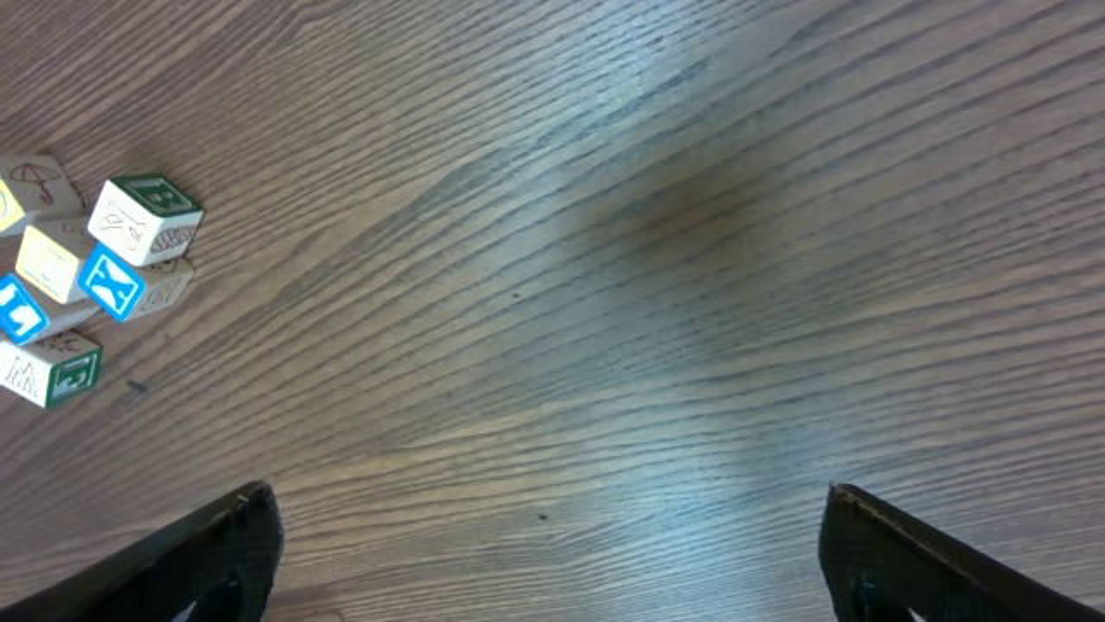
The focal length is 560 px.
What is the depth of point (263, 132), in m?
0.26
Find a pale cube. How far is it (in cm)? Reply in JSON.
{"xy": [132, 291], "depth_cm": 26.6}
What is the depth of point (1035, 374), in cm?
22.8
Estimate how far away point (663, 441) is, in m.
0.27
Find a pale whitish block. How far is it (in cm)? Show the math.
Pixel: (147, 216)
Endpoints: (123, 258), (165, 178)
Apparent size = √((165 - 123)² + (258 - 178)²) = 90 px
True size ≈ 4.3 cm
Depth = focal length × true size / apparent size = 560 × 4.3 / 90 = 26.8 cm
